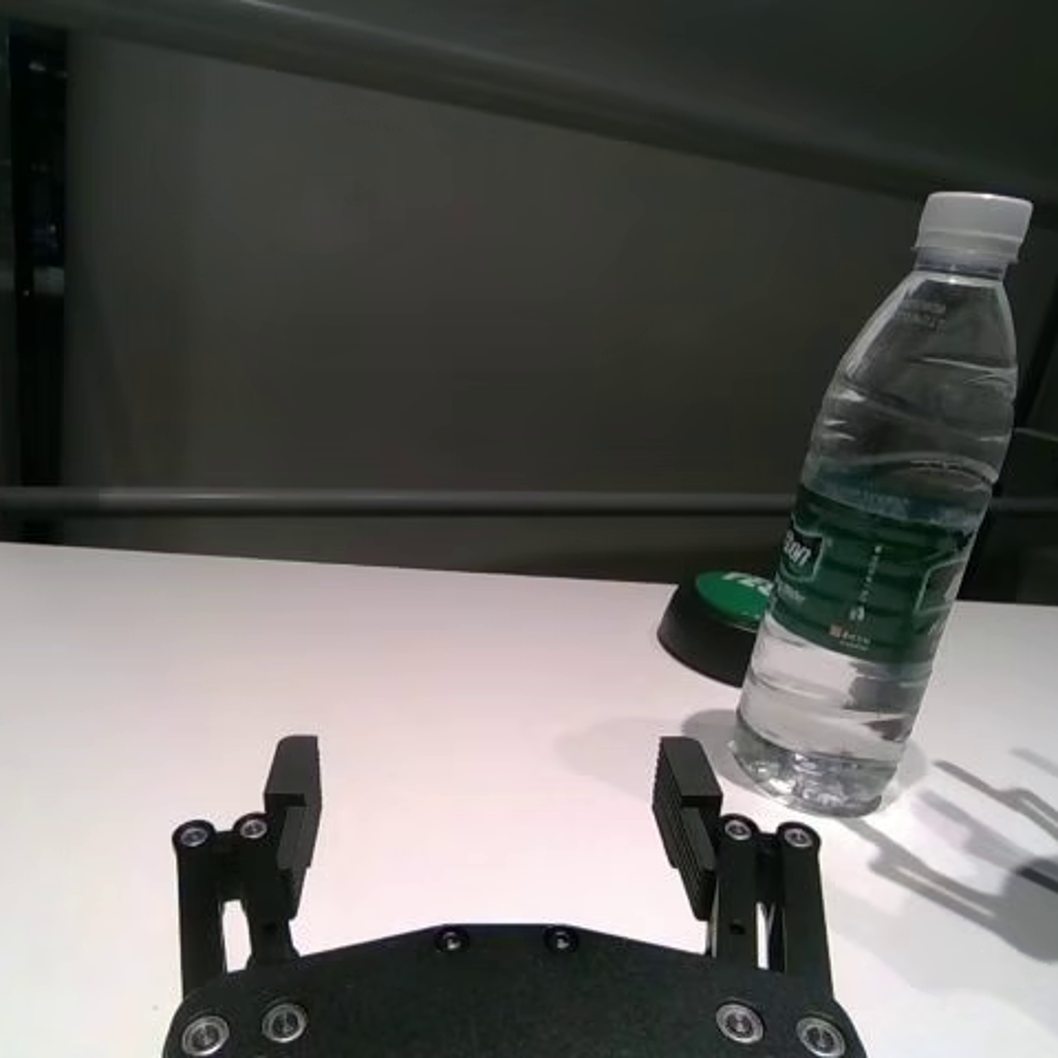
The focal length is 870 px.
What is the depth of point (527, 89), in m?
0.639
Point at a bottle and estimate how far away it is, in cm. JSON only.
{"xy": [915, 419], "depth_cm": 27.9}
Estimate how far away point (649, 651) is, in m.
0.430
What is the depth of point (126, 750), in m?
0.294
